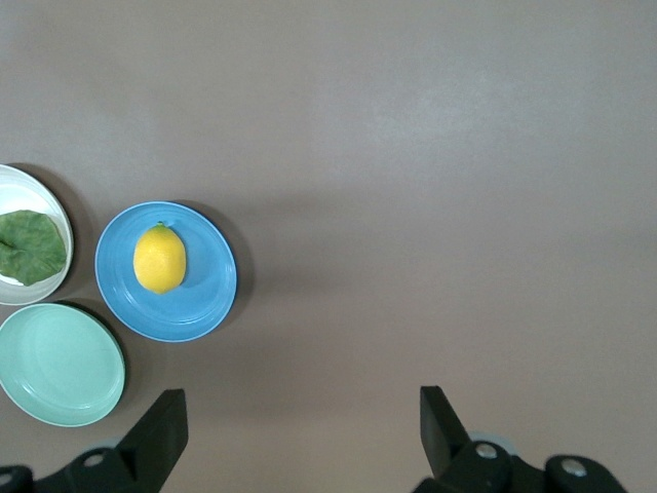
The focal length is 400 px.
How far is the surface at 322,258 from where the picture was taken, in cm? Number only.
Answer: 53.8
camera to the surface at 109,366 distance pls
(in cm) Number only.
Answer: 59.0
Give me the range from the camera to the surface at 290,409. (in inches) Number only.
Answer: 23.3
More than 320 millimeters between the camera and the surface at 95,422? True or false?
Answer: True.
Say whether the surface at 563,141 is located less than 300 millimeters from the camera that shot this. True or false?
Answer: False.
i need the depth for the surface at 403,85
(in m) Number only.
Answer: 0.483
